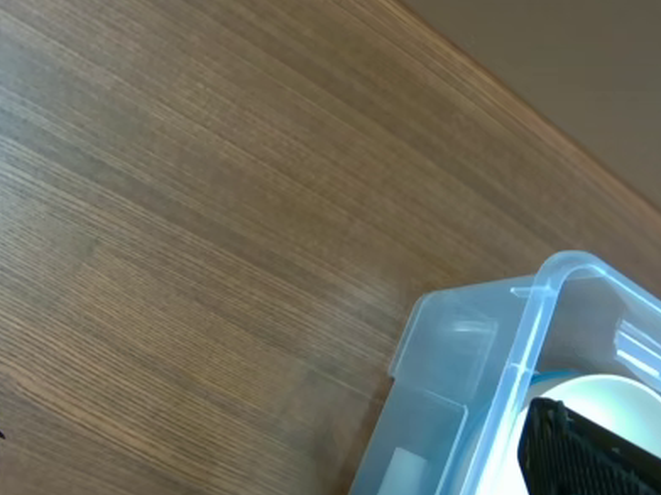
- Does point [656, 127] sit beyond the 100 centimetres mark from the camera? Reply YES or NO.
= NO.
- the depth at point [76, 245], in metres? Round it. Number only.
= 0.32
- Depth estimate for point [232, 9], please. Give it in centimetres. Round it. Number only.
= 38
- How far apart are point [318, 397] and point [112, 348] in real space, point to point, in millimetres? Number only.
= 142
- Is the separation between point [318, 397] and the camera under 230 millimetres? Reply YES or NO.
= NO.
